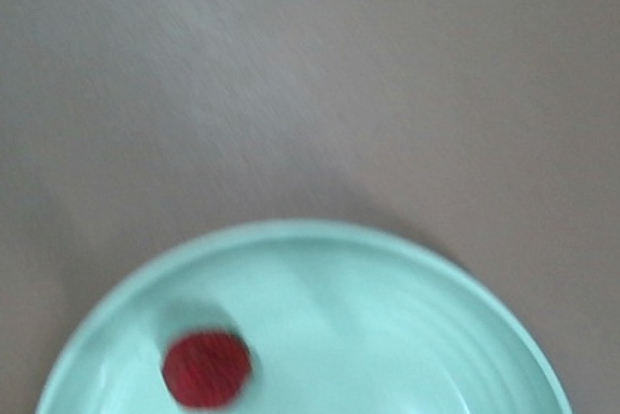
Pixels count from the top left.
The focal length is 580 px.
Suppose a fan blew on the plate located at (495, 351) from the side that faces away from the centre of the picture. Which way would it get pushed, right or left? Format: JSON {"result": "left"}
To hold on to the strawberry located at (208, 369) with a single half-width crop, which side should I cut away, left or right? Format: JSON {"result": "right"}
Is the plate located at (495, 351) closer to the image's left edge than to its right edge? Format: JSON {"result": "no"}
